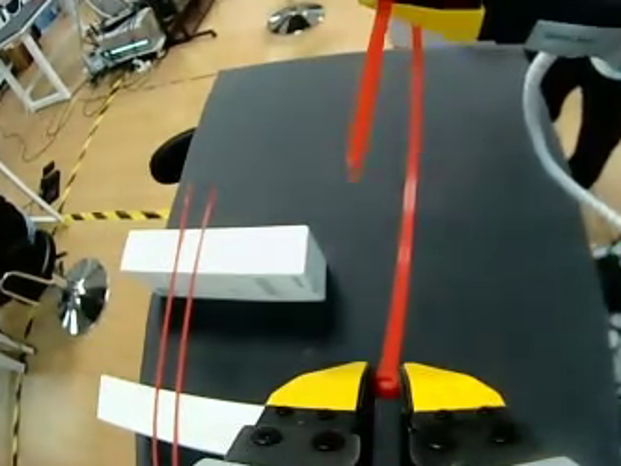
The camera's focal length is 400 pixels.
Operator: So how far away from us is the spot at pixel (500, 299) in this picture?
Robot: about 0.485 m
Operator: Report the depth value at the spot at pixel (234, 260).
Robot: about 0.485 m
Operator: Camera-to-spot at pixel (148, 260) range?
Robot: about 0.518 m
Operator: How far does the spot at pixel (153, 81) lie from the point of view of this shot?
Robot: about 2.315 m
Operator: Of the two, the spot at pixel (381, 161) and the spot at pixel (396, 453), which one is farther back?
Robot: the spot at pixel (381, 161)
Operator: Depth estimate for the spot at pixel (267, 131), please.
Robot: about 0.729 m
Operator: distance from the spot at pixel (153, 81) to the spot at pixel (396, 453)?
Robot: about 2.527 m
